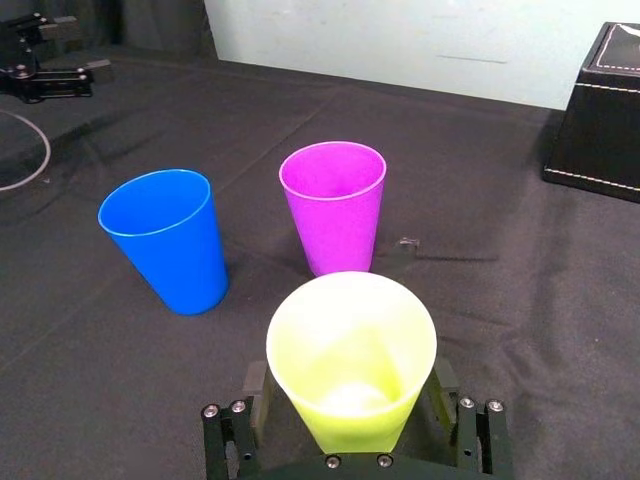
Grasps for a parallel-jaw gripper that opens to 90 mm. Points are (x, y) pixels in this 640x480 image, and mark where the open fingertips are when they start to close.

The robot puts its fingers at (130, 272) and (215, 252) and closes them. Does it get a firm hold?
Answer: No

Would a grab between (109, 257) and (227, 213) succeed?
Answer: Yes

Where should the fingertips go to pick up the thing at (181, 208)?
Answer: [[103, 265], [235, 212]]

